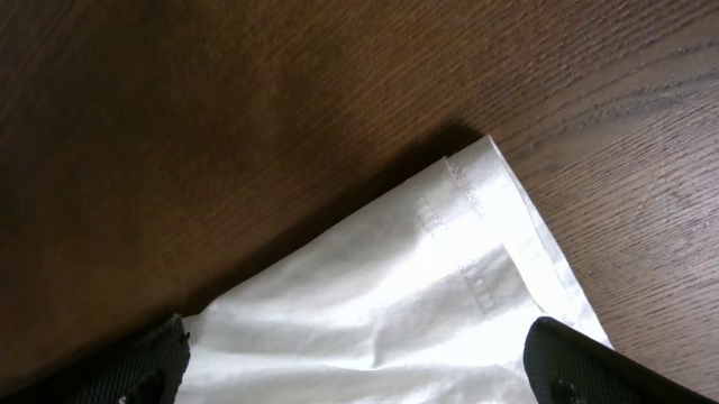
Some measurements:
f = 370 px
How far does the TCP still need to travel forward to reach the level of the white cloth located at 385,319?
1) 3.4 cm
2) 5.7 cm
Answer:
2
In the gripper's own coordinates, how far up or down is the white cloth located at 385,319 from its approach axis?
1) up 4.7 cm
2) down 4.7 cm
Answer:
2
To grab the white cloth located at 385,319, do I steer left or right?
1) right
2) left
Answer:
1
